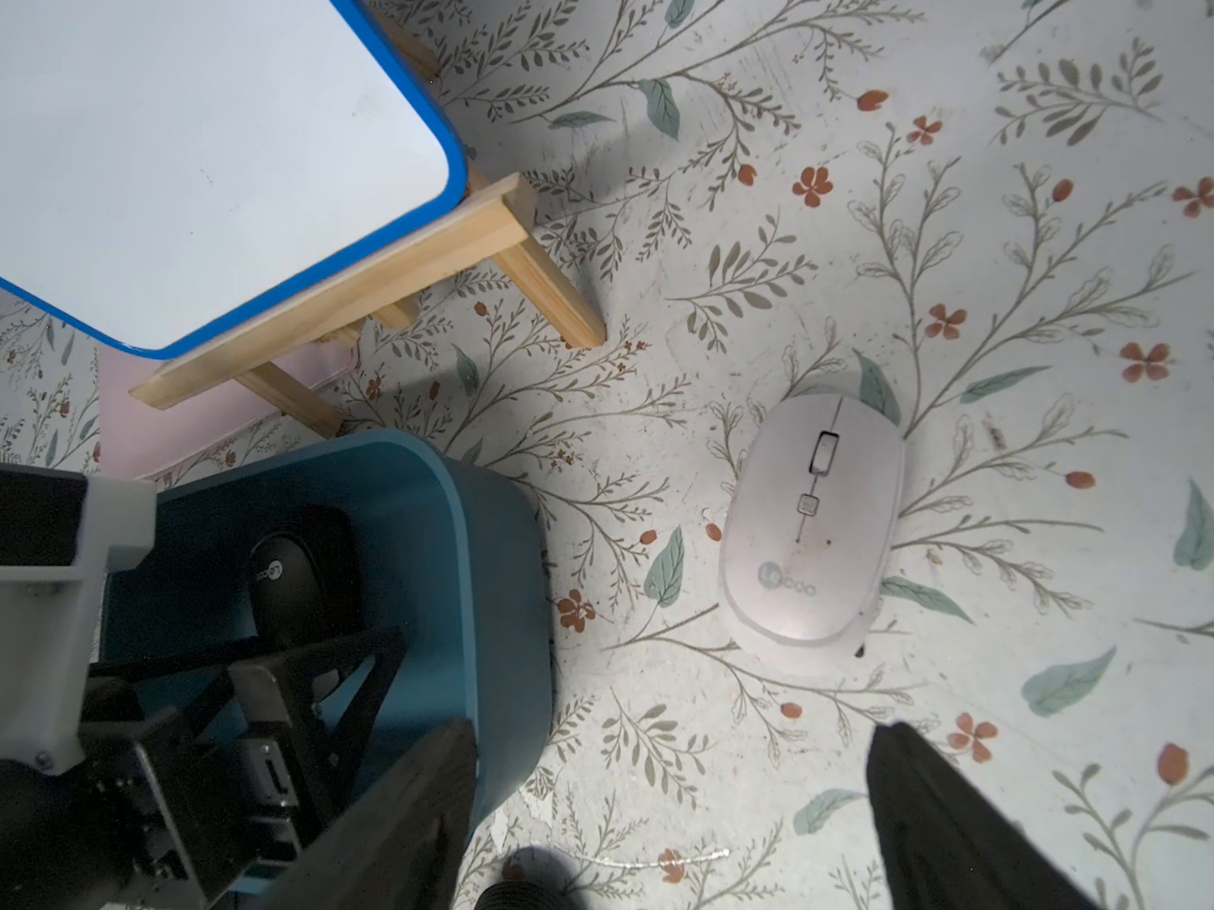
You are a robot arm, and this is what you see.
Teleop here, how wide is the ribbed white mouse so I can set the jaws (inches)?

2.3 inches

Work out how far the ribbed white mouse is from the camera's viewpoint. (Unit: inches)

7.2 inches

